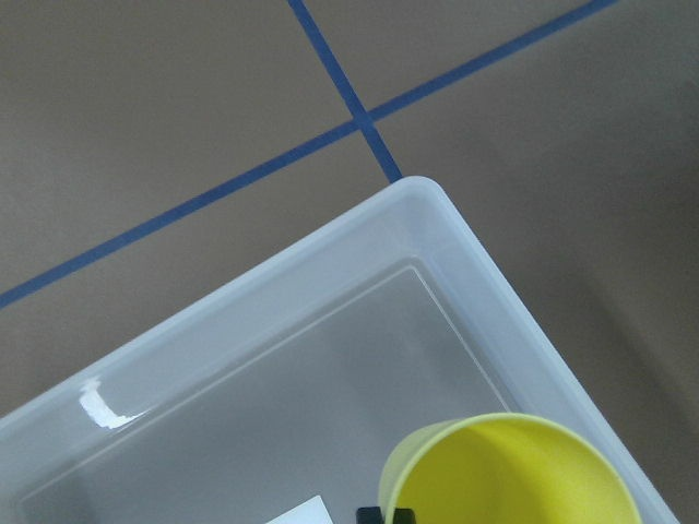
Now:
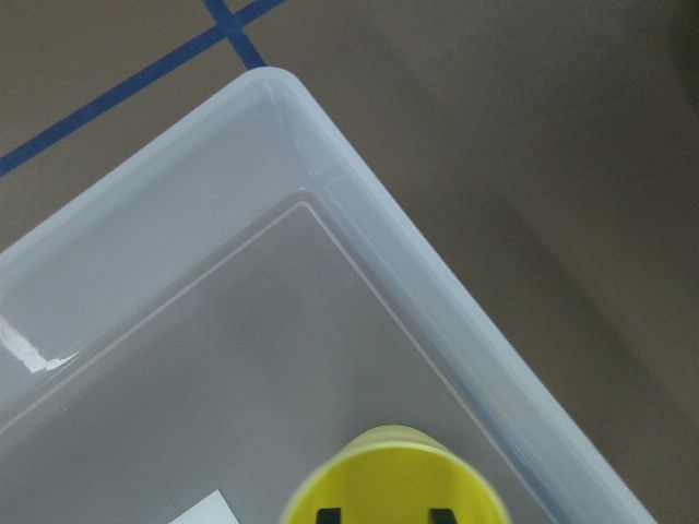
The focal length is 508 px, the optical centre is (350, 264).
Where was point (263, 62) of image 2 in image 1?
[389, 153]
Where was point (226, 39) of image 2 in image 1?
[359, 131]
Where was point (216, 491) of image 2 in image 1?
[318, 496]
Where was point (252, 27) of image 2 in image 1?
[382, 123]
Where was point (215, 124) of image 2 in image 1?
[372, 210]
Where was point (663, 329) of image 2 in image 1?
out of view
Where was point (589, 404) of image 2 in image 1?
[643, 466]
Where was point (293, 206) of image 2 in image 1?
[402, 269]
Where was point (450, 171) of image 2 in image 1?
[535, 254]
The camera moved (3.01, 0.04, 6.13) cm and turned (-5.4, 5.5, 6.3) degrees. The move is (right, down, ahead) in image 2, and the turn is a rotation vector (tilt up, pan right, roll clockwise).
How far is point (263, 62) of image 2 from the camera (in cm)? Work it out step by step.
In image 1: (389, 153)
Lens distortion: small
Without the rotation = (389, 153) rotated by (5.4, -5.5, -6.3) degrees = (325, 101)
Parallax in x = 325 - 263 = 62 px
Pixels from centre = 325 - 350 = -25 px
Depth = (focal length * move right - pixels from centre * move ahead) / parallax = (508 * 3.01 - (-25) * 6.13) / 62 = (1529.08 - (-153.25)) / 62 = 1682.33 / 62 = 27.1 cm
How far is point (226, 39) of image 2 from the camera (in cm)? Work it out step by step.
In image 1: (359, 131)
Lens distortion: small
Without the rotation = (359, 131) rotated by (5.4, -5.5, -6.3) degrees = (292, 80)
Parallax in x = 292 - 226 = 66 px
Pixels from centre = 292 - 350 = -58 px
Depth = (focal length * move right - pixels from centre * move ahead) / parallax = (508 * 3.01 - (-58) * 6.13) / 66 = (1529.08 - (-355.54)) / 66 = 1884.62 / 66 = 28.6 cm
